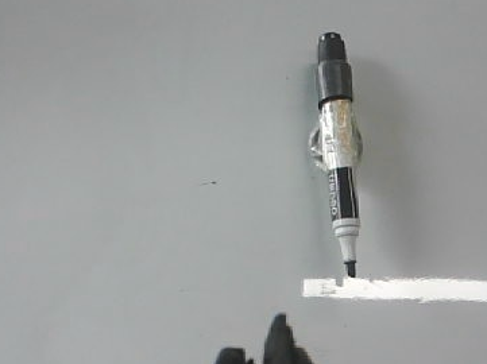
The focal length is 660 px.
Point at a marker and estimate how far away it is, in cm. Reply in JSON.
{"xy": [339, 153], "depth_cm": 35.1}
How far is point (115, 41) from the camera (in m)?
0.383
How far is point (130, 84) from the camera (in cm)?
38.0
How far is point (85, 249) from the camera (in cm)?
36.6
